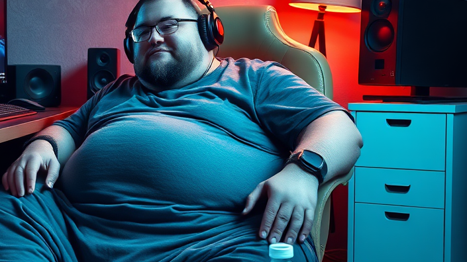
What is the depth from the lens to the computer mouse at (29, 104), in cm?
227.3
